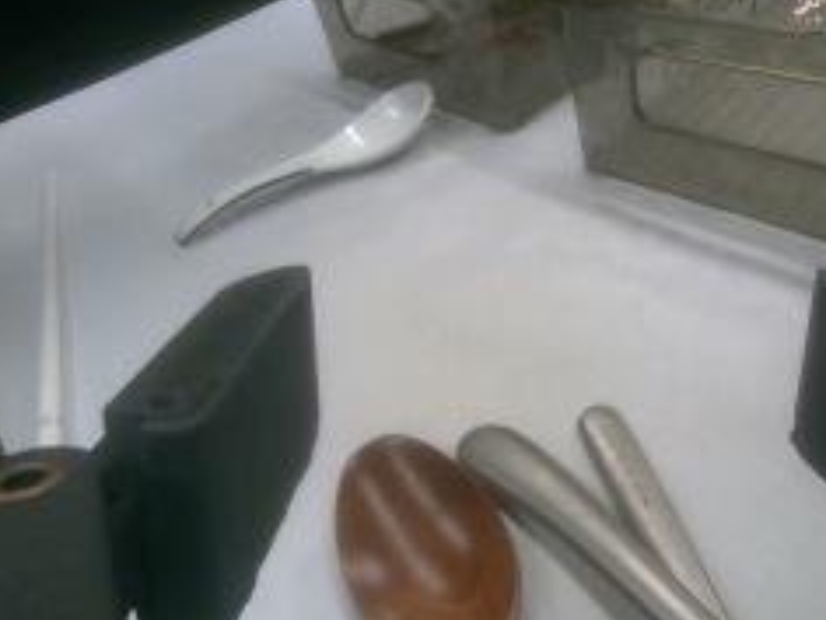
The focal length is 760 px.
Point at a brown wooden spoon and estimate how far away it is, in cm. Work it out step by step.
Position in the image: (428, 555)
Opposite edges: (337, 558), (516, 558)
Apparent size = 516 - 337 = 179 px
Real size ~ 4.4 cm
Distance from the camera = focal length * real size / apparent size = 760 * 4.4 / 179 = 18.7 cm
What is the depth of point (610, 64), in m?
0.279
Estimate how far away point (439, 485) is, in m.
0.196
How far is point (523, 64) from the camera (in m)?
0.348
